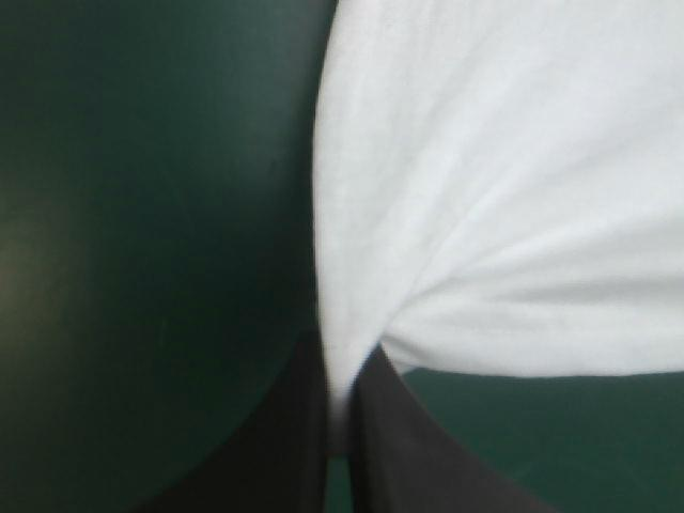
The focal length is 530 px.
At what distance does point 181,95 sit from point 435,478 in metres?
0.145

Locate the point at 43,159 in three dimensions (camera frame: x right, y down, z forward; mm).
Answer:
(-92, -22, 167)

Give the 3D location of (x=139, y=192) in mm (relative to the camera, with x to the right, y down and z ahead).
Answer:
(-64, -12, 172)

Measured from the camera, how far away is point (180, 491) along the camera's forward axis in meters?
0.062

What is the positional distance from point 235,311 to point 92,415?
5.5 centimetres

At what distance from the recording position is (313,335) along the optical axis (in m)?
0.112

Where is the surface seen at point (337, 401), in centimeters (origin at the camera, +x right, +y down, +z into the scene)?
(0.0, 3.2, 10.0)

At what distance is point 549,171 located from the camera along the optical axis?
0.172 meters

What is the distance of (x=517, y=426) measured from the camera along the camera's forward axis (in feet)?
0.646

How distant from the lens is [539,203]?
171 mm

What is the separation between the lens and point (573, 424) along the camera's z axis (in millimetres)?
200

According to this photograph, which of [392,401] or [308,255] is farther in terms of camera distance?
[308,255]

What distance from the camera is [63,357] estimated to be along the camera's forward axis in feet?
0.559

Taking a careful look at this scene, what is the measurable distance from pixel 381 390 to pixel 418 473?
0.92 inches

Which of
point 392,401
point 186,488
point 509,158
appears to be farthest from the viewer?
point 509,158

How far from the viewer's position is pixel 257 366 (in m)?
0.180

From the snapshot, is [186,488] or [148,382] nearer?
[186,488]

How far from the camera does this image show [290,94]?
0.576ft

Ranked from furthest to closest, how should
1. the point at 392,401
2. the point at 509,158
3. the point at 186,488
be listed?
the point at 509,158 → the point at 392,401 → the point at 186,488

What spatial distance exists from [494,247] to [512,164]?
0.090ft

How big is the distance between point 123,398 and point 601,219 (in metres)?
0.165

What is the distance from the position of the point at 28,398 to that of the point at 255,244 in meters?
0.086

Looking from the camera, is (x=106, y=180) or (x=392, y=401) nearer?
(x=392, y=401)
